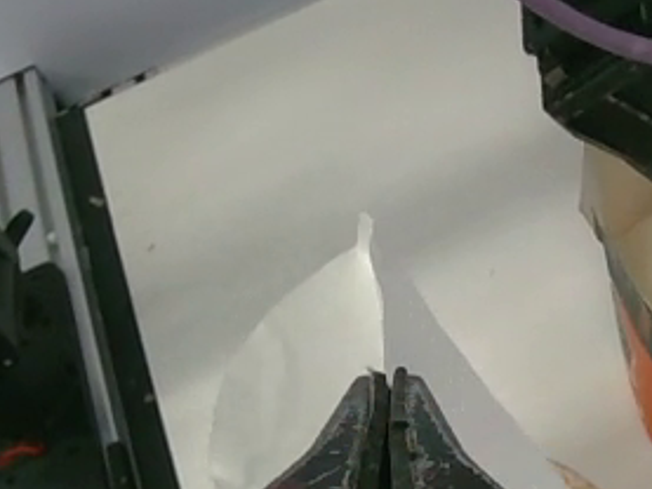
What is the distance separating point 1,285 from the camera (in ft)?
1.647

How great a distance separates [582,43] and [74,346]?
1.254 feet

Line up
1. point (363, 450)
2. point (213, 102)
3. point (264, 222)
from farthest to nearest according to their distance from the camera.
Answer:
point (213, 102), point (264, 222), point (363, 450)

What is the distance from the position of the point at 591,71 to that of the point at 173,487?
339 millimetres

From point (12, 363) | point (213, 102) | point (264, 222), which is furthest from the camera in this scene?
point (213, 102)

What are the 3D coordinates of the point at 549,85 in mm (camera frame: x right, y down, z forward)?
(91, -64, 368)

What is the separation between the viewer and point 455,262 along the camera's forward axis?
0.564 m

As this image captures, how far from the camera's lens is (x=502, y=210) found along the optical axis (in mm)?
574

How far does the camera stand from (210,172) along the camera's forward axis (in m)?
0.667

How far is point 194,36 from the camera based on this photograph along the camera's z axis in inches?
32.43

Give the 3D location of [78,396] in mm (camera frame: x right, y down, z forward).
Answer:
(-150, 93, 577)

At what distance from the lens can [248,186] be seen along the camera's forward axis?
2.127 feet

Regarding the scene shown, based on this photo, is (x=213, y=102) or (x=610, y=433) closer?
(x=610, y=433)

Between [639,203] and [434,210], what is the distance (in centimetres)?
15.6

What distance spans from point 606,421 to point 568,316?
68 mm

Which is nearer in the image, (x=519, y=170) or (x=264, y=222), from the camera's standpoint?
(x=519, y=170)

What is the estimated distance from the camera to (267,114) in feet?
2.235

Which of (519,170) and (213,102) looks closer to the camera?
(519,170)

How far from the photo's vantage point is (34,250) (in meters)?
0.674

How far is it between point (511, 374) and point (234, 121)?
295 millimetres

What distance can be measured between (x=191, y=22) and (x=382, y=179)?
0.947 feet

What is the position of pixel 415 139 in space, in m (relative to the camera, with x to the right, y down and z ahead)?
(0.062, -0.071, 0.627)

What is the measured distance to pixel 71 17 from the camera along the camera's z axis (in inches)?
30.50
